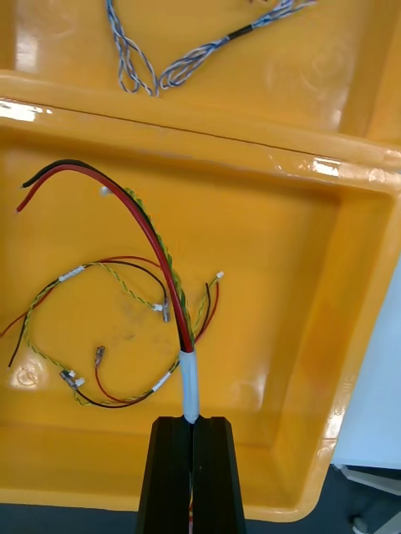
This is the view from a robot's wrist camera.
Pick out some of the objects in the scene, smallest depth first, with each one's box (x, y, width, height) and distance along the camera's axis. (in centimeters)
- yellow plastic tray: [0, 0, 401, 521], 20.8 cm
- blue and white twisted cable: [106, 0, 52, 96], 23.9 cm
- blue and white twisted cable: [159, 0, 158, 89], 24.6 cm

